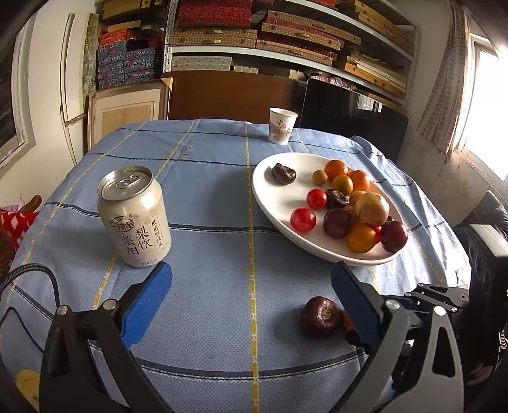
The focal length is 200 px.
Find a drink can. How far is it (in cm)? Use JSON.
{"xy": [135, 216], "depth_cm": 13.6}
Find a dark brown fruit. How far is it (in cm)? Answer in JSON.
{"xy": [321, 317], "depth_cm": 14.6}
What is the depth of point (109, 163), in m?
0.309
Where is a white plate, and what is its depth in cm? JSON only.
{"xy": [279, 197], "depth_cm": 29.1}
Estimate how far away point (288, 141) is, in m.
0.486
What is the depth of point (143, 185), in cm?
14.3
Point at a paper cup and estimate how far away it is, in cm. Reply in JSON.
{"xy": [283, 125], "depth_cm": 44.2}
